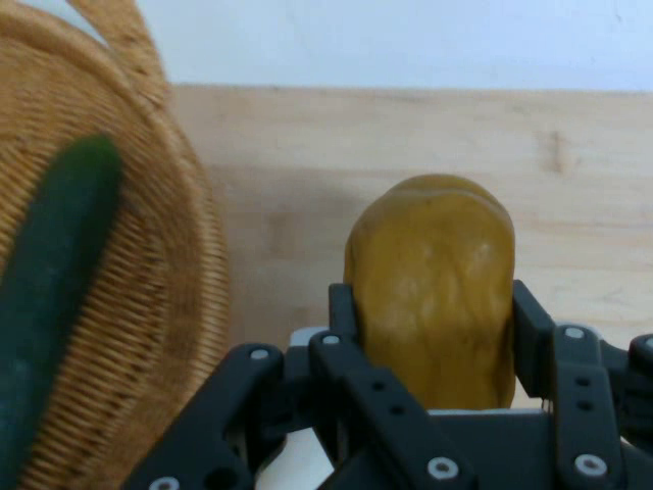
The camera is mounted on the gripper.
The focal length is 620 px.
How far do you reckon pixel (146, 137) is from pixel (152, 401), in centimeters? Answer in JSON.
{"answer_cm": 12.9}
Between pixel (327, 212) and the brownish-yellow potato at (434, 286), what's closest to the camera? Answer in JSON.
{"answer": "brownish-yellow potato at (434, 286)"}
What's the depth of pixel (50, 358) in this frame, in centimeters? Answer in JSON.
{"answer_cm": 27.8}
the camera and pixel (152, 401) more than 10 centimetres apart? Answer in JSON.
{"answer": true}
